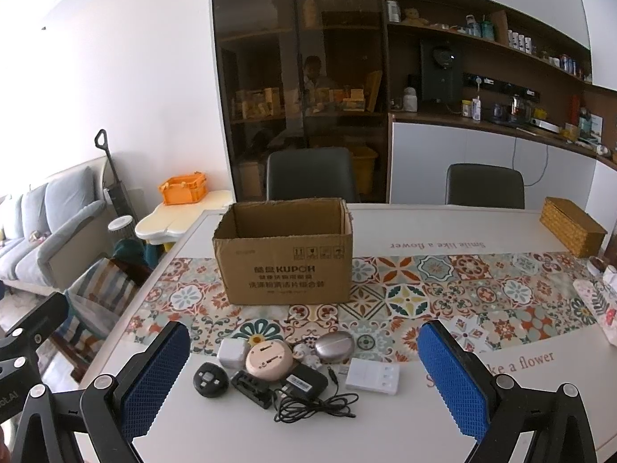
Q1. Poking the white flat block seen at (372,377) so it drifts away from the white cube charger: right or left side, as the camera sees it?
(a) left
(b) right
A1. (a)

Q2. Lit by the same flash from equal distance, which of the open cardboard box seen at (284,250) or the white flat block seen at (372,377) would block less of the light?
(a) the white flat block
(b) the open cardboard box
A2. (a)

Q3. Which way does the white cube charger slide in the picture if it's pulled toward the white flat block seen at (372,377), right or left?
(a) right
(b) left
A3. (a)

